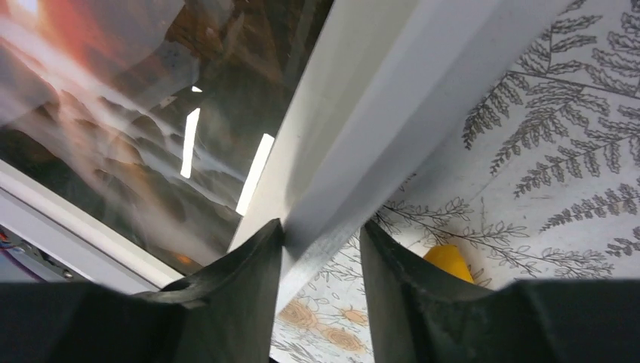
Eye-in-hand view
**From where this photo was taken, how far away is pixel (490,88)?**
The depth is 0.096 m.

**What's the camera depth reading for pixel (456,126)?**
Roughly 0.106 m from the viewpoint.

**Report the depth value at pixel (601,200).**
About 0.104 m from the camera.

**Say the depth of pixel (613,270).**
0.117 m from the camera.

**Work out how far pixel (204,17) is from the camera's viewpoint.**
Estimated at 0.114 m.

**In this picture, how far from the camera is pixel (103,246)?**
Approximately 0.279 m.

